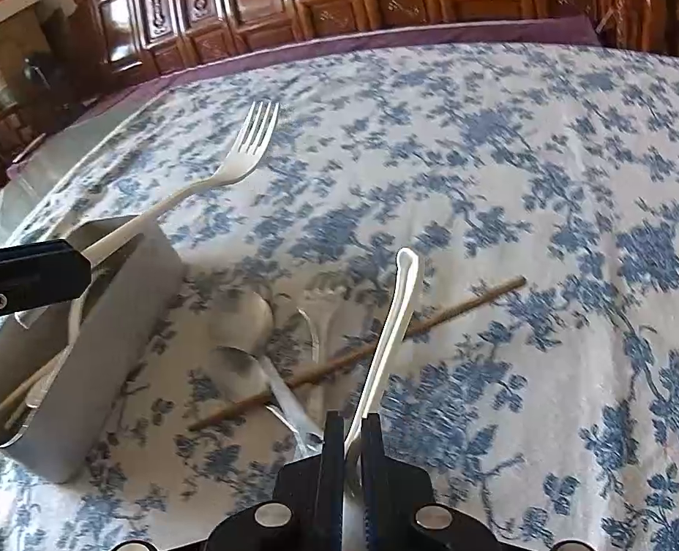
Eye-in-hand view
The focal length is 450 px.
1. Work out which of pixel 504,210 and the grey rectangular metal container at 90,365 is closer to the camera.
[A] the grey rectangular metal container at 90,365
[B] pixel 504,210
A
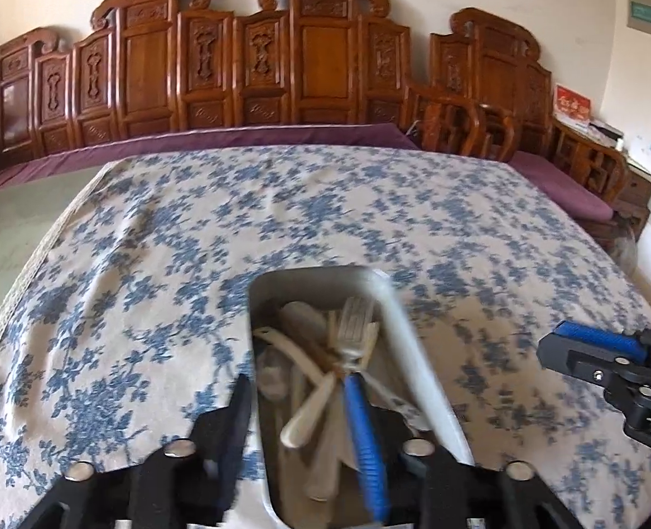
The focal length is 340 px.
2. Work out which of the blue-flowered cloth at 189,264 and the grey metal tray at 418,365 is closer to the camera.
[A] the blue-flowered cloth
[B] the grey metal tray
B
